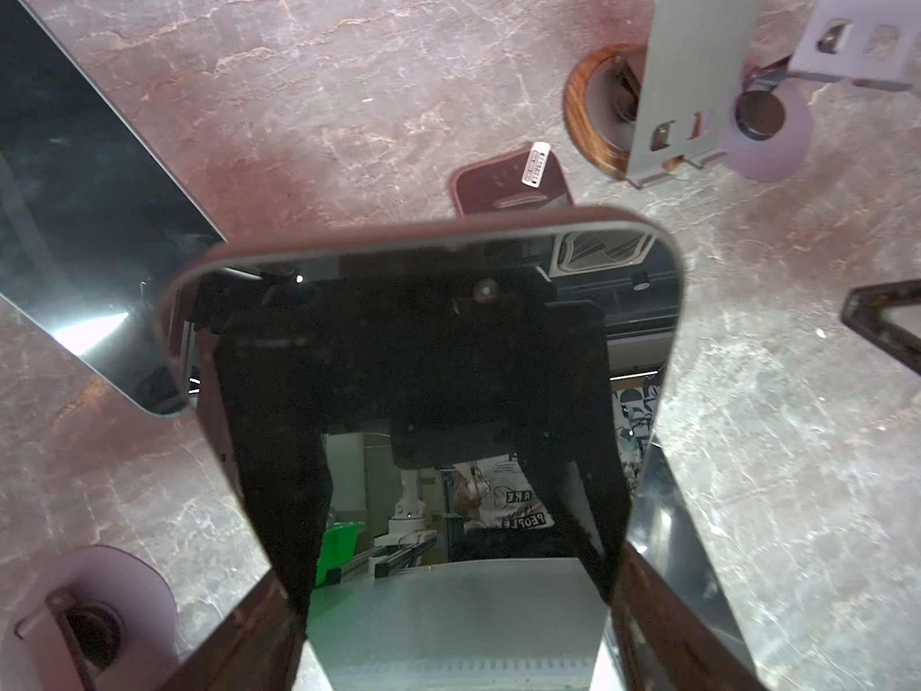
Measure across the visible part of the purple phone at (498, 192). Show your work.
Real size: about 7.2 cm
Edges: (456, 208), (561, 171)
Apparent size = sqrt((561 - 456)^2 + (208 - 171)^2) = 111 px
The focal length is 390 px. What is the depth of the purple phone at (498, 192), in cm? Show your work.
Depth = focal length * real size / apparent size = 390 * 7.2 / 111 = 25.3 cm
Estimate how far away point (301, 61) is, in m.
0.263
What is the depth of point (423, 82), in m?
0.266
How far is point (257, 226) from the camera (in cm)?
24.4
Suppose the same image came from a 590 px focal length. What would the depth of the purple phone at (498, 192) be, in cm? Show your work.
Depth = focal length * real size / apparent size = 590 * 7.2 / 111 = 38.3 cm
